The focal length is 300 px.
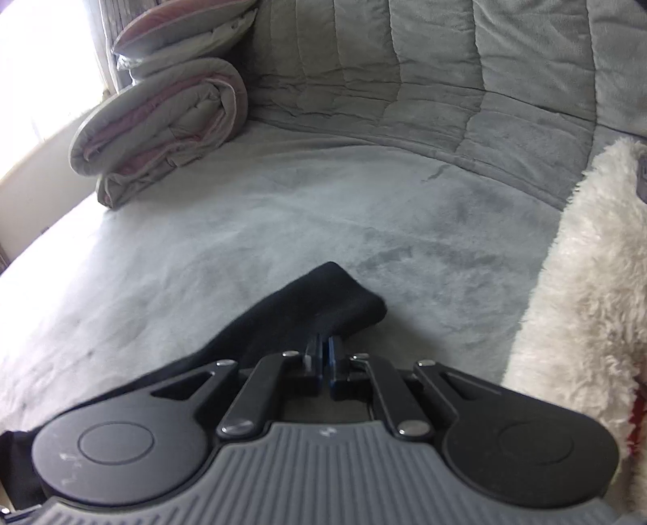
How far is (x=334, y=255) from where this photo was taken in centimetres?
26.0

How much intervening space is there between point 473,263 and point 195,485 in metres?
0.22

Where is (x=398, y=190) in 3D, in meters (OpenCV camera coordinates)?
(0.073, -0.078, 0.289)

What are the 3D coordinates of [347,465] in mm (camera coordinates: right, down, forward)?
(4, 36, 46)

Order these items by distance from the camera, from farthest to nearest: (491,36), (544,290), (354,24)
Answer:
(354,24) > (491,36) > (544,290)

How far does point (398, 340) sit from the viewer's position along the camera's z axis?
0.19 m

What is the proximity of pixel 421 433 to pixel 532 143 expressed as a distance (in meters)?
0.29

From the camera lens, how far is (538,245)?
0.19 m

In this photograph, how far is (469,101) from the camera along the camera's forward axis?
0.937ft

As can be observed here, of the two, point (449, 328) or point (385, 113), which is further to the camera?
point (385, 113)

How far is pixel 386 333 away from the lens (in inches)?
7.52

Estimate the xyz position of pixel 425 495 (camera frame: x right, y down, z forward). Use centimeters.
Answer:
(1.7, 3.8, 3.8)

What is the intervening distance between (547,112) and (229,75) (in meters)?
0.73

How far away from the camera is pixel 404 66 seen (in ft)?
1.13

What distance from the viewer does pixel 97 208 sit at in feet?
2.41

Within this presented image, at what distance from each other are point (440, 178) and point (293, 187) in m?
0.18

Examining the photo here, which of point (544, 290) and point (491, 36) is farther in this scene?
point (491, 36)

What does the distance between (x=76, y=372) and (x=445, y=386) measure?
362 mm

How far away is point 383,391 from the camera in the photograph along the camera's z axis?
2.86 inches

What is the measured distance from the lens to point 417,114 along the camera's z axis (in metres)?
0.33

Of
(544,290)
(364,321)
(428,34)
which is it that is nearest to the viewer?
(544,290)

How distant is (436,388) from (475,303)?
13.4 cm

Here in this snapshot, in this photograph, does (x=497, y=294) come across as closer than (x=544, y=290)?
No
